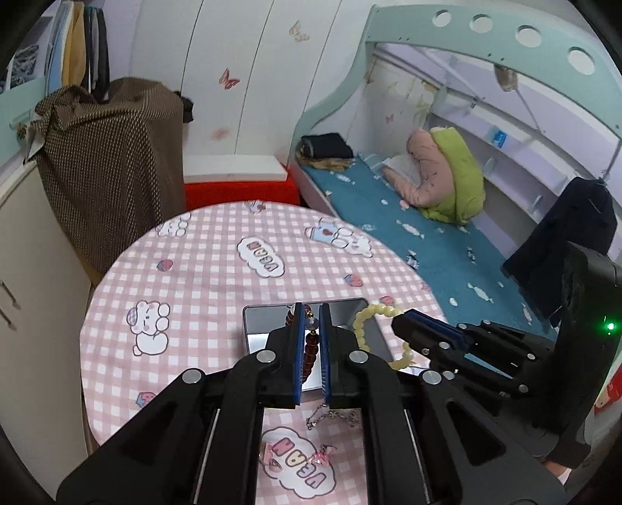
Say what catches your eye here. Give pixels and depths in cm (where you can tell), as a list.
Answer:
- dark red bead bracelet (310, 343)
- pink checked cloth (217, 272): 33.1 cm
- grey metal tin (256, 324): 23.7 cm
- silver chain (330, 415)

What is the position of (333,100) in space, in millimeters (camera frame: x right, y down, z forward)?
(143, -989, 1352)

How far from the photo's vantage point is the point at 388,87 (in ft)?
4.608

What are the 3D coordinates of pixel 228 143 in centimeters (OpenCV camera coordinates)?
(-51.8, -66.8, 132.9)

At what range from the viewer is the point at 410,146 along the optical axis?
1.437 meters

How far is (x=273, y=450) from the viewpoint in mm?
177

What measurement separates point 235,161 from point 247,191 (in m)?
0.243

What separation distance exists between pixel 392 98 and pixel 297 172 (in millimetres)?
961

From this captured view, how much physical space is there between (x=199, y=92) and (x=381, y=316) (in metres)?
1.414

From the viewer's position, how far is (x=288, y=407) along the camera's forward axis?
0.217 ft

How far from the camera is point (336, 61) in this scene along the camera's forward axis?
117.1cm

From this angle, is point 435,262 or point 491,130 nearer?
point 435,262

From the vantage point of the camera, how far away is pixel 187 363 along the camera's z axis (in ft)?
0.731

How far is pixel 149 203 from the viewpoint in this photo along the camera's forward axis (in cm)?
64.6

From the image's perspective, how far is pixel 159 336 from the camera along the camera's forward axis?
23.3 centimetres

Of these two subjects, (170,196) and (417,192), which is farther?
(417,192)

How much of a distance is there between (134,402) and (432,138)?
173.1 cm

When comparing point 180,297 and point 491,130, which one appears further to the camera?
point 491,130
